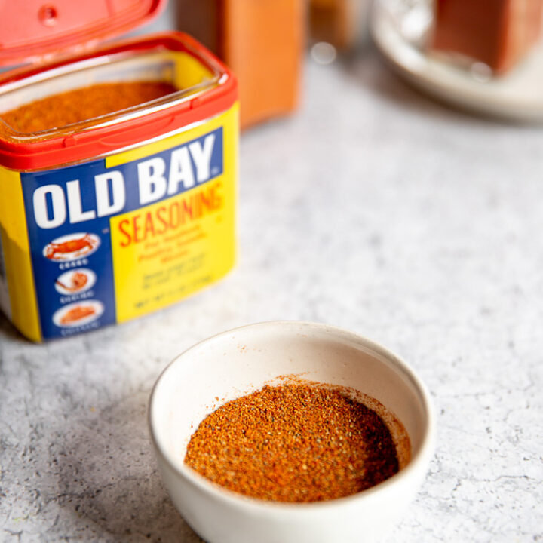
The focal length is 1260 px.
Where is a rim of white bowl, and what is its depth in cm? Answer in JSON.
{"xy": [299, 506], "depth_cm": 45.3}
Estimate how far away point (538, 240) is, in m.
0.672
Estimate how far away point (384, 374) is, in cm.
51.5
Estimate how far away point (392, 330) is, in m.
0.606
